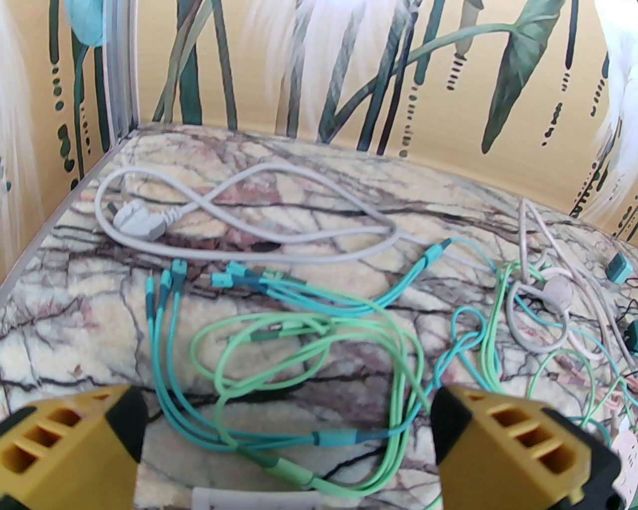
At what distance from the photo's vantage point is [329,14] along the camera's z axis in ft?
1.033

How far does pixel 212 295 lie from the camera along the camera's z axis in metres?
0.218

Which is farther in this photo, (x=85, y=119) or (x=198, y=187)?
(x=85, y=119)

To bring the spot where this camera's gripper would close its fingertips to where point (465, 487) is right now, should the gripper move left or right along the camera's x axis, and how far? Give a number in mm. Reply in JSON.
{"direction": "right", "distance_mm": 54}

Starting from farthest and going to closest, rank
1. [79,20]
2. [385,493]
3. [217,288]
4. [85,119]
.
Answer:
1. [85,119]
2. [79,20]
3. [217,288]
4. [385,493]

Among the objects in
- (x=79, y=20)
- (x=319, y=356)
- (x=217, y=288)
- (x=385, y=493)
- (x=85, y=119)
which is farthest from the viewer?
(x=85, y=119)

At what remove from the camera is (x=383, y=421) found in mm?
169

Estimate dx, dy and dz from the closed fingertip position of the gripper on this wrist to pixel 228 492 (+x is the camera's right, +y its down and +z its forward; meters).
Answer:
(-0.022, 0.062, 0.019)

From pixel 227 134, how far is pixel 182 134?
0.056 meters

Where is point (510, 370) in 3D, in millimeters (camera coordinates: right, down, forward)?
(170, 97, 198)

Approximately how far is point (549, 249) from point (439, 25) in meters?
0.305

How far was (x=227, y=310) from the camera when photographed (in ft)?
0.695

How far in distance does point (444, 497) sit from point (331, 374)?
4.79 inches

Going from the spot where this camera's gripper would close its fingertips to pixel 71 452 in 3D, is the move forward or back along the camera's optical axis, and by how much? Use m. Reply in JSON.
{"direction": "back", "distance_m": 0.042}

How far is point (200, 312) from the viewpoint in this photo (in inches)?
8.17

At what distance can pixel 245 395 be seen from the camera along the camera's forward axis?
0.173m

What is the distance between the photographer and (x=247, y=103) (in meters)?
0.406

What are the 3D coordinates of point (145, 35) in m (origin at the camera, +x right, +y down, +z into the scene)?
(-0.193, -0.281, 0.341)

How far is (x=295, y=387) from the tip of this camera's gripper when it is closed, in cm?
9.7

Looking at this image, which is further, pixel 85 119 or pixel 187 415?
pixel 85 119

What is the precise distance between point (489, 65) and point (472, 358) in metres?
0.358

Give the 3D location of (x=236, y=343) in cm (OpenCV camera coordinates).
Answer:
(-3.3, 5.9, 19.3)

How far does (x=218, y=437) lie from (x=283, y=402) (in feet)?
0.141

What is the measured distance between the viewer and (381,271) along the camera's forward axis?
0.840 ft

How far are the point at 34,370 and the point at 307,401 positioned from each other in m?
0.177

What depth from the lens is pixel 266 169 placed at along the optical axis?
33.6cm

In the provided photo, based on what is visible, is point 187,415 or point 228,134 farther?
point 228,134
